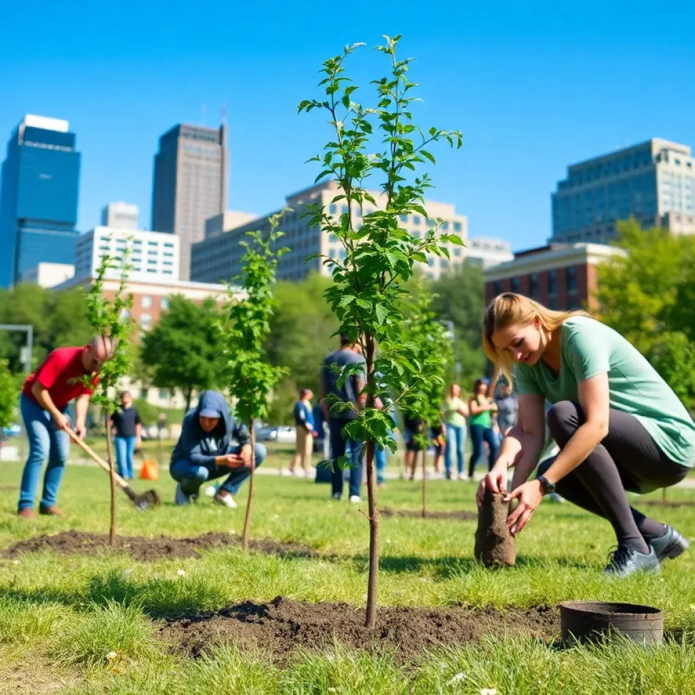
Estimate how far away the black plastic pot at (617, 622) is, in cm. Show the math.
Edges: (560, 621), (663, 623)
Physical size ≈ 37.2 cm
Size in the image = √((663 − 560)² + (623 − 621)²) = 103 px
Focal length ≈ 840 px
Distance = focal length × physical size / size in the image = 840 × 37.2 / 103 = 303.4 cm
